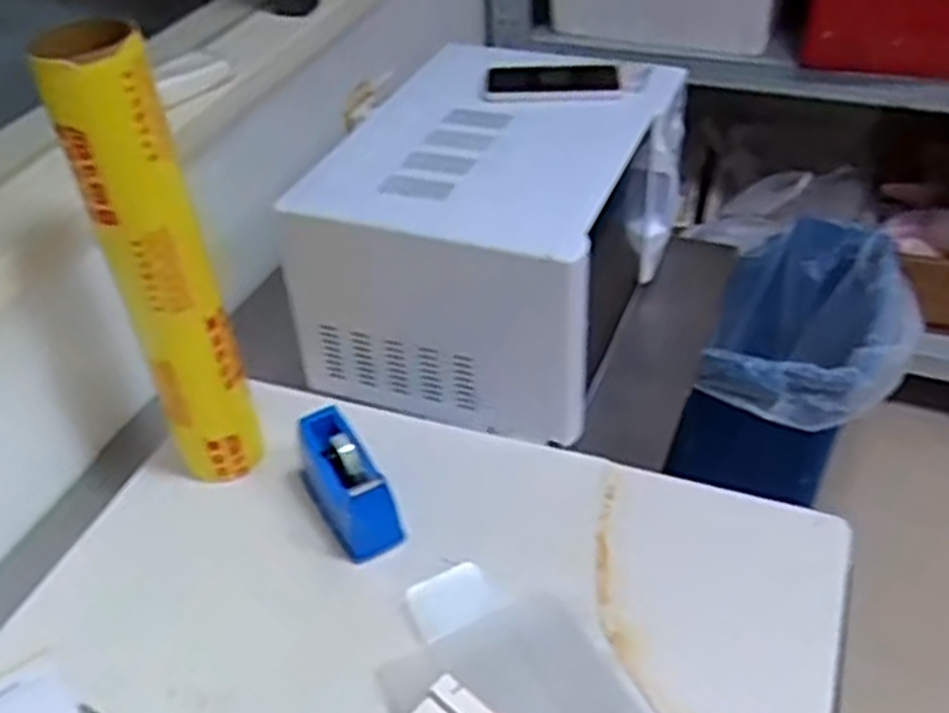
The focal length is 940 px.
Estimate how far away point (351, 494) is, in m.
0.894
